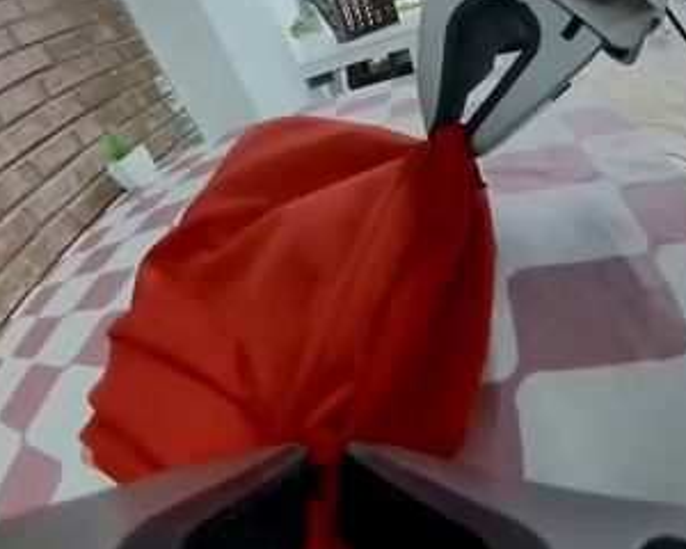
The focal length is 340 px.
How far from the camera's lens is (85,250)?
18.50 inches

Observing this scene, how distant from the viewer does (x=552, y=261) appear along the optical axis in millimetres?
179

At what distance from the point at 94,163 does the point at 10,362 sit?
0.447m

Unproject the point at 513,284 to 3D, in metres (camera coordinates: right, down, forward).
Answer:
(0.092, 0.005, 0.177)

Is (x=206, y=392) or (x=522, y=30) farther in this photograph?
(x=522, y=30)

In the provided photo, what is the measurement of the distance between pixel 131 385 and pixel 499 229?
0.224 meters

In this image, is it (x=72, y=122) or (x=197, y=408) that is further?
(x=72, y=122)

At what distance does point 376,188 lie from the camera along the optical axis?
180 millimetres

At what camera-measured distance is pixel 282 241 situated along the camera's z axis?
6.22 inches

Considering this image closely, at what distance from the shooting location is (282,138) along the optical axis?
212 mm

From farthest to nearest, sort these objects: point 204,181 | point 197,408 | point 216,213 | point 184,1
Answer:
1. point 184,1
2. point 204,181
3. point 216,213
4. point 197,408

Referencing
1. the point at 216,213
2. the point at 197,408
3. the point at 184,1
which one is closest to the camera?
the point at 197,408

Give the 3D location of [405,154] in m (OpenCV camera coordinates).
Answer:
(0.039, -0.074, 0.207)

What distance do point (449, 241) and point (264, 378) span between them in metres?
0.110

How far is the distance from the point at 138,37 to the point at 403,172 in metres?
0.927

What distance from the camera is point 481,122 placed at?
0.180 m

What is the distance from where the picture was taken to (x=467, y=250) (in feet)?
0.580

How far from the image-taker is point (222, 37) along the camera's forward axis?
0.723m

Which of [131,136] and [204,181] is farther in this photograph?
[131,136]

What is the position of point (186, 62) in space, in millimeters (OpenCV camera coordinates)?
(-398, -553, 763)

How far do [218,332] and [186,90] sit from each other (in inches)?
36.50

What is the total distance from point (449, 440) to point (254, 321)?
98 millimetres

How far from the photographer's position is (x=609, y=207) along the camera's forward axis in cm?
19.2
